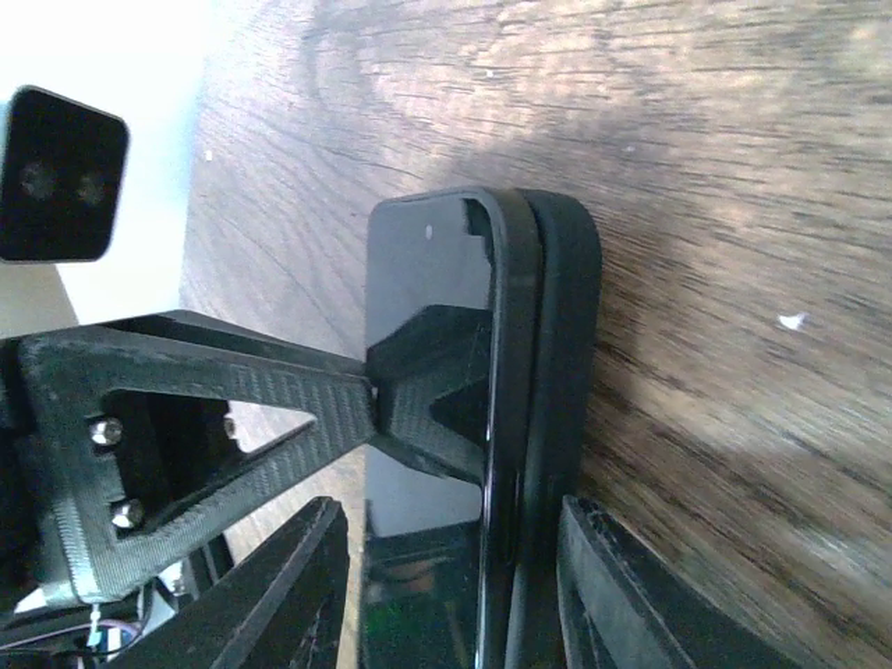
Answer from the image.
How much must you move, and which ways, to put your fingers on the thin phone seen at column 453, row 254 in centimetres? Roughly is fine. right by 0 cm; up by 4 cm; forward by 3 cm
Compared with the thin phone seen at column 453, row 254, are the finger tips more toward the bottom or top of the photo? bottom
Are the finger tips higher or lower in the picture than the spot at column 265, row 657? higher
